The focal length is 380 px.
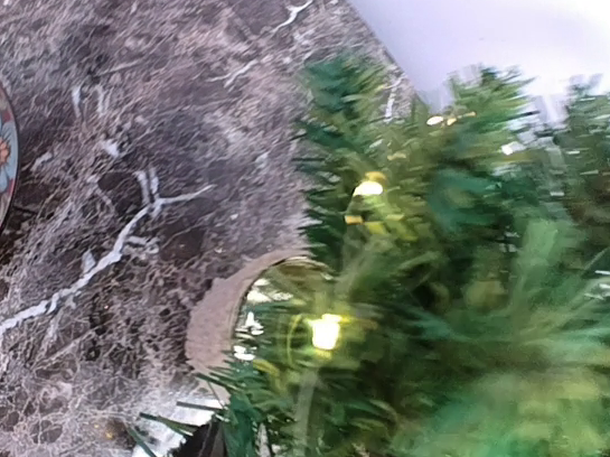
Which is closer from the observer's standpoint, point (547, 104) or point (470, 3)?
point (470, 3)

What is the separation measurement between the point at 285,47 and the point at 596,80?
44.7 centimetres

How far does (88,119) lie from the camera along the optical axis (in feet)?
0.70

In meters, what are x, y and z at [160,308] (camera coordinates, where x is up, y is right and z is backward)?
(-0.050, -0.089, -0.223)

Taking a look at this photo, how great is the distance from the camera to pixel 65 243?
19.2 centimetres

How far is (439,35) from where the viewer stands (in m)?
0.50

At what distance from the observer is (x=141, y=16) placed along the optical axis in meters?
0.25

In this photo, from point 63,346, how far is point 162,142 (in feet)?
0.48

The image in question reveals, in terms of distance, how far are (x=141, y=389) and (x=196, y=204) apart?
127mm

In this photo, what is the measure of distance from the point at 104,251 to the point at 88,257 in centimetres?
1.1

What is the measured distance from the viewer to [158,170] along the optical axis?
0.24m

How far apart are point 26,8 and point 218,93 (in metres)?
0.17

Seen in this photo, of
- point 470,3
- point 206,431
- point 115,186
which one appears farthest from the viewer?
point 470,3

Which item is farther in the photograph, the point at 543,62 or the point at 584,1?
the point at 543,62

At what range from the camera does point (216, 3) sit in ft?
0.99

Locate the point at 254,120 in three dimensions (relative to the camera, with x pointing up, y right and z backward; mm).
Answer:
(88, -40, -303)

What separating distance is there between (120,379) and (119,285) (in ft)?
0.18

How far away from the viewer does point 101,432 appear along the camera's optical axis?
17.9 cm

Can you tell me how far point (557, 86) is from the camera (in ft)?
1.51

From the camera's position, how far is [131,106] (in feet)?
0.77

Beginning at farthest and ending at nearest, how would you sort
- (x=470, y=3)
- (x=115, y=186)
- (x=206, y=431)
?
(x=470, y=3) > (x=115, y=186) > (x=206, y=431)

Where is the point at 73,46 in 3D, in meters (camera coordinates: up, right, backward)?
(0.127, -0.158, -0.211)
